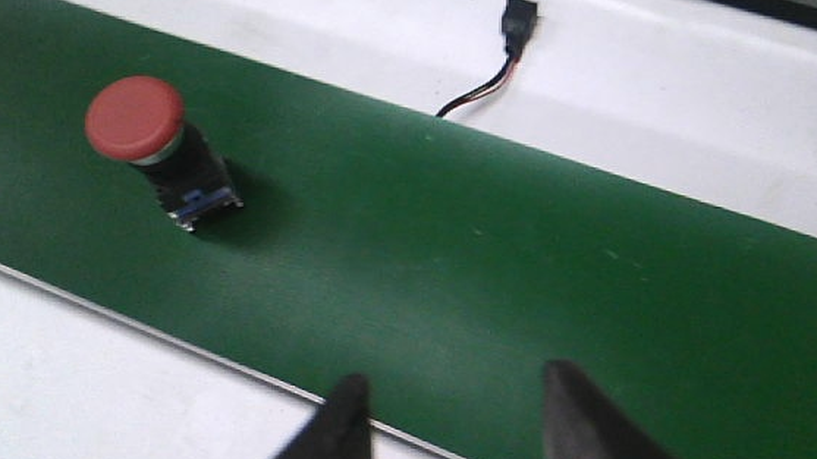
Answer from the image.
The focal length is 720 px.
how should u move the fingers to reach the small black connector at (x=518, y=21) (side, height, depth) I'd say 1.4in right, 1.3in up and 14.4in forward.
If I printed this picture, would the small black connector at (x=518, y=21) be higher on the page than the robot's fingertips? Yes.
